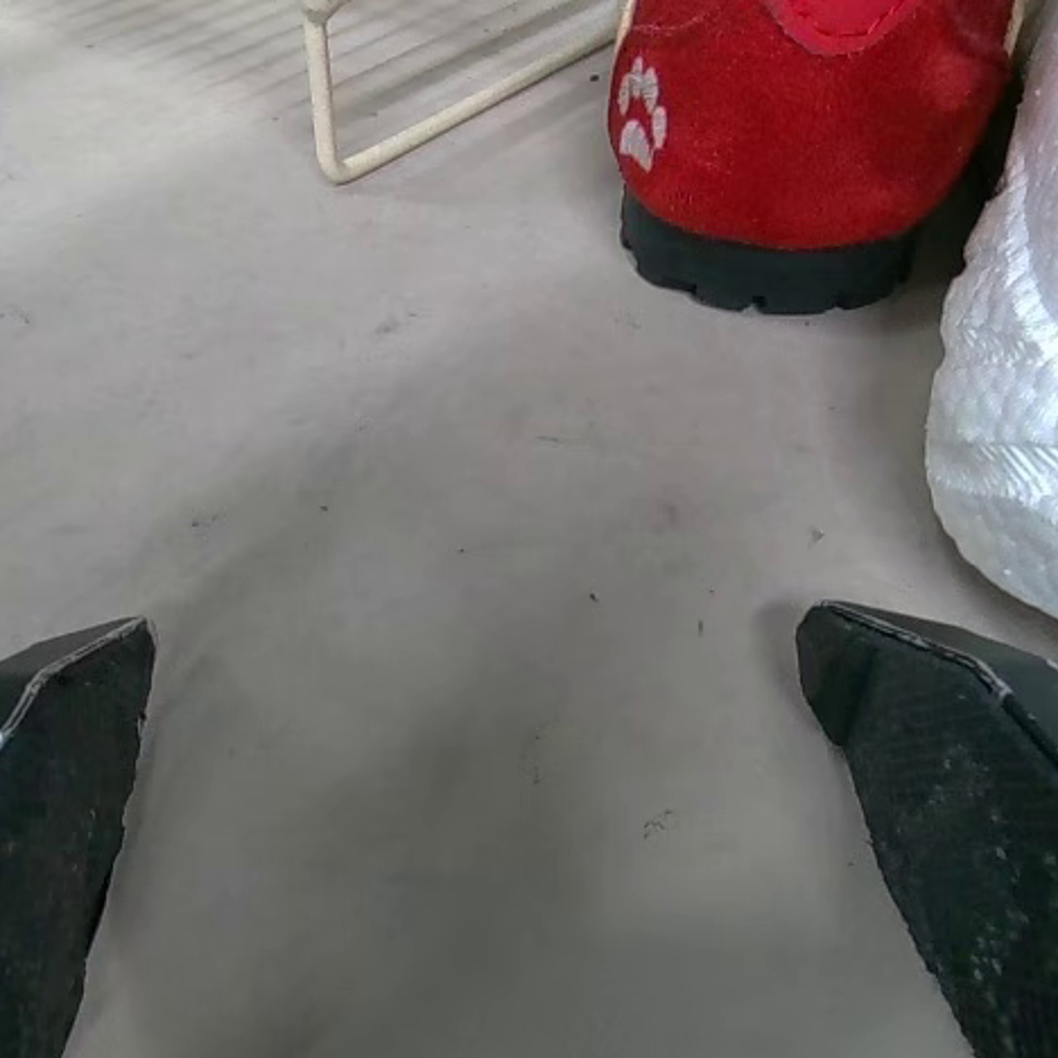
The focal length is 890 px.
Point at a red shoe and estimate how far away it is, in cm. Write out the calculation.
Position in the image: (787, 134)
Opposite edges: (618, 155), (970, 155)
Size in pixels = 970 - 618 = 352 px
Real size ≈ 5.4 cm
Depth = focal length · real size / size in pixels = 890 · 5.4 / 352 = 13.7 cm
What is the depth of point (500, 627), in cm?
11.4
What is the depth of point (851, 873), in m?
0.09
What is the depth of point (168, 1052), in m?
0.09
